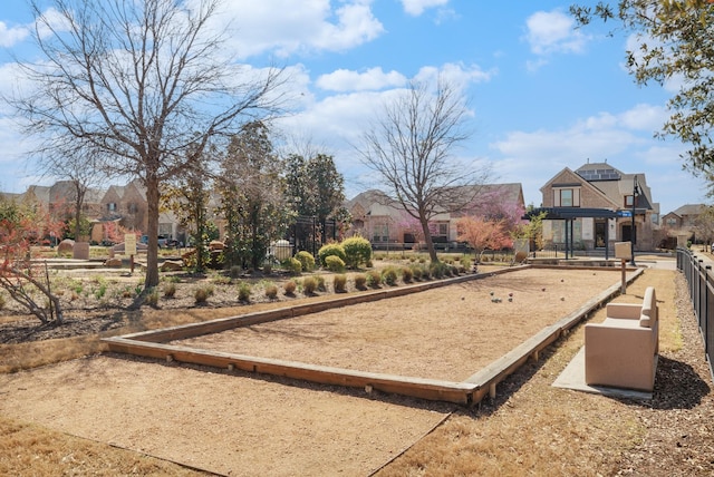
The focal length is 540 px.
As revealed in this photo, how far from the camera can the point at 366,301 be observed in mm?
12836

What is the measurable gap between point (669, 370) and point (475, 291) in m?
9.22

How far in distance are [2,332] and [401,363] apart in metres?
6.23

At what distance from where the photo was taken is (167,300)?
38.0 ft

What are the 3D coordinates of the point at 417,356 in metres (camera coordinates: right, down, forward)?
(0.78, 1.51, 6.94)

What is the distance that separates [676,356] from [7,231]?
32.9ft

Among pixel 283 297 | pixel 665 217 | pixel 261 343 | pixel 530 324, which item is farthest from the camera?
pixel 665 217

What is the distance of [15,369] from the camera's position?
631 cm

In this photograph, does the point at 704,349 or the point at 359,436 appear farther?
the point at 704,349

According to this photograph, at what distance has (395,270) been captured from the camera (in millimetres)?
16562

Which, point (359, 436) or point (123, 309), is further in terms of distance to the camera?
point (123, 309)

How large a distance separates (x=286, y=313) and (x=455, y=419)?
627 cm

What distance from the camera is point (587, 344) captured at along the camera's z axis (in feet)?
18.1

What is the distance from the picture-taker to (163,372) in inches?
241

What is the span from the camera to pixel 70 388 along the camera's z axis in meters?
5.55

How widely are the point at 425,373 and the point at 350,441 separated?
2145 millimetres

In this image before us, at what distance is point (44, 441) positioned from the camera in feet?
13.4

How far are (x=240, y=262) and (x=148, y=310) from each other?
333 inches

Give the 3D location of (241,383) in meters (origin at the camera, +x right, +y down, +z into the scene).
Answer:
(-1.19, 1.50, 5.59)

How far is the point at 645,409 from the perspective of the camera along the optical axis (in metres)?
4.83

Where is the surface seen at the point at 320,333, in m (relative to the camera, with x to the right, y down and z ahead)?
(-0.58, 1.51, 8.59)

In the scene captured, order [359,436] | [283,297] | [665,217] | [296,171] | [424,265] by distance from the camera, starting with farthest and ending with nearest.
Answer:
[665,217] → [296,171] → [424,265] → [283,297] → [359,436]

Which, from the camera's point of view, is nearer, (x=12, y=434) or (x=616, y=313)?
(x=12, y=434)
